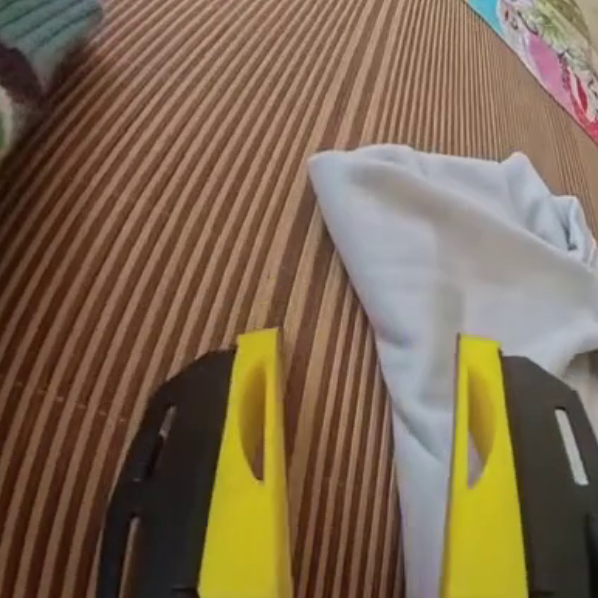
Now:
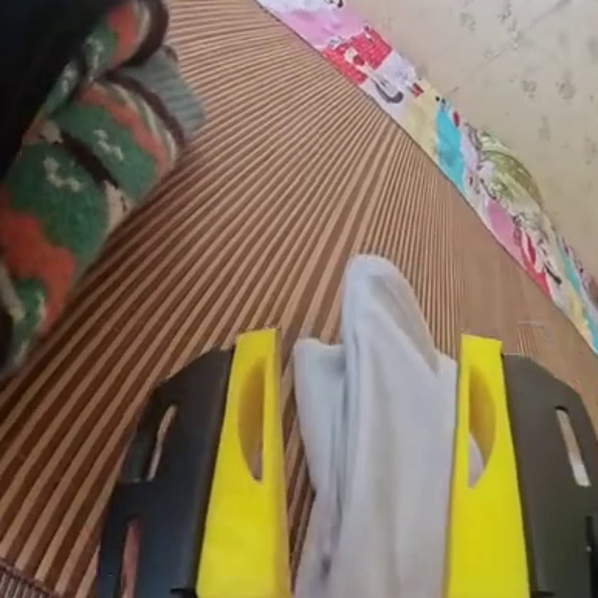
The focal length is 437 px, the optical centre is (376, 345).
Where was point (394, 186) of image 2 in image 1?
[413, 29]
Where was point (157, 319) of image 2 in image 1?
[55, 377]
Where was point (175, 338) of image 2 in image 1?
[87, 397]
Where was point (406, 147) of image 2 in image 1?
out of view
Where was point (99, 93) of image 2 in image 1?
out of view
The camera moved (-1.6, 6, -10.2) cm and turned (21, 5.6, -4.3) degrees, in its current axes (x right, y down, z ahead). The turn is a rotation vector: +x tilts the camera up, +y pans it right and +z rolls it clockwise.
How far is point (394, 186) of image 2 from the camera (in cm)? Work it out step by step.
In image 1: (413, 29)
Lens distortion: too large to triangulate
Depth: about 57.6 cm
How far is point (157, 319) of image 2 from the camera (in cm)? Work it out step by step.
In image 1: (55, 377)
Lens distortion: too large to triangulate
Depth: about 21.1 cm
